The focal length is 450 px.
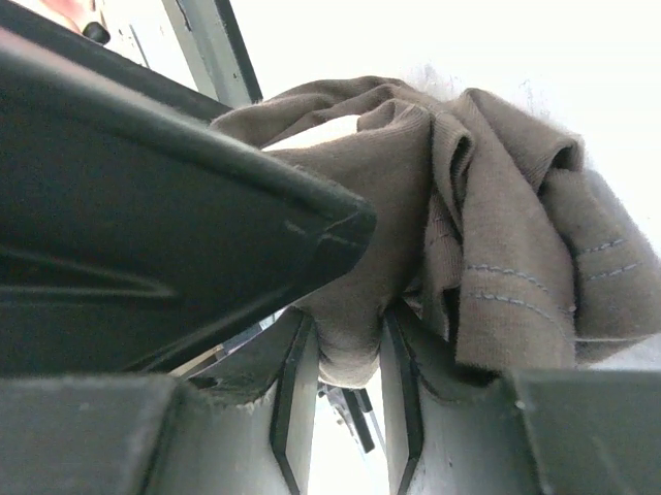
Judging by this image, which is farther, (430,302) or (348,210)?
(430,302)

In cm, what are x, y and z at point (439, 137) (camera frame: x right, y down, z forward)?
(2.1, -2.1, 8.6)

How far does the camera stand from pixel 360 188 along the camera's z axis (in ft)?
0.300

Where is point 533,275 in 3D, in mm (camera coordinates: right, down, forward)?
(33, 5, 71)

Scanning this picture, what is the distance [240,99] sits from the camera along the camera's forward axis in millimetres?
279

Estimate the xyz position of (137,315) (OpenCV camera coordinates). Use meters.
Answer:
(-0.027, 0.009, 0.064)

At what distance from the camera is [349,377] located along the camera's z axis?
137mm

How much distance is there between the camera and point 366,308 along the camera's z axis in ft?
0.368

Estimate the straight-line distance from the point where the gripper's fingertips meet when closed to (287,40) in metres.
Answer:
0.105

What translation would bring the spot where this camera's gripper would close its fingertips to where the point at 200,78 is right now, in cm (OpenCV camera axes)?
(-10.3, -14.5, 19.1)

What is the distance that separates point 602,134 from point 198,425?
76 millimetres

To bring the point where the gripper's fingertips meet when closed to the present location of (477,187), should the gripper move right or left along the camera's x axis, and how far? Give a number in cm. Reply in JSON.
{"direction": "right", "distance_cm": 2.0}

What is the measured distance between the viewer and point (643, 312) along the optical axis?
0.241 feet

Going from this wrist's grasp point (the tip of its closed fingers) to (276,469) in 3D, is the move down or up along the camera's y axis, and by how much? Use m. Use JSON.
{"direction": "down", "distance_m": 0.017}

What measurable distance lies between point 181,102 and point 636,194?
12.4cm

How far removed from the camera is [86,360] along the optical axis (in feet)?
0.208

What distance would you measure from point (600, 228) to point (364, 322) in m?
0.060

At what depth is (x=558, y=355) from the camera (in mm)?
68

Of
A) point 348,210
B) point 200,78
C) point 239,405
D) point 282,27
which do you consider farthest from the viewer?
point 200,78

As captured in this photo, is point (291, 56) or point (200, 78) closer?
point (291, 56)

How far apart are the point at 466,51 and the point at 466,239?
0.147 feet

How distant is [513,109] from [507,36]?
0.54 inches

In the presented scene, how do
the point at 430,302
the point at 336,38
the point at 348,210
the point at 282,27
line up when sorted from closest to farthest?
the point at 348,210 → the point at 430,302 → the point at 336,38 → the point at 282,27

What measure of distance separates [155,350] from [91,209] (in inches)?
0.95

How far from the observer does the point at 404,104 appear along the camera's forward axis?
92 millimetres

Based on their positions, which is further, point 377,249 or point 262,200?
point 377,249

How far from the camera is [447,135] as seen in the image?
3.30 inches
